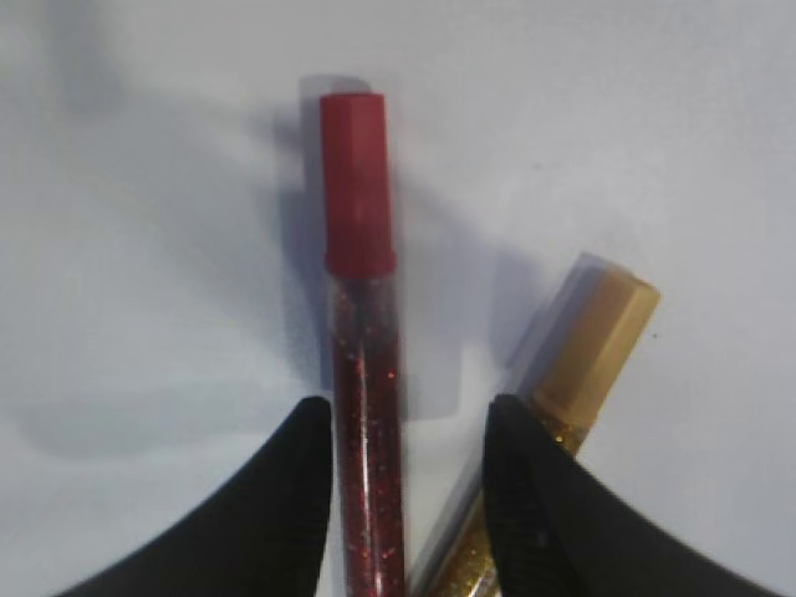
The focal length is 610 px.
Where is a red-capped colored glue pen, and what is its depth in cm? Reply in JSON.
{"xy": [361, 255], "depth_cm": 11.3}
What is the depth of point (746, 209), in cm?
12.6
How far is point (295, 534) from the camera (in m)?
0.085
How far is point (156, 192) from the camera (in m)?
0.116
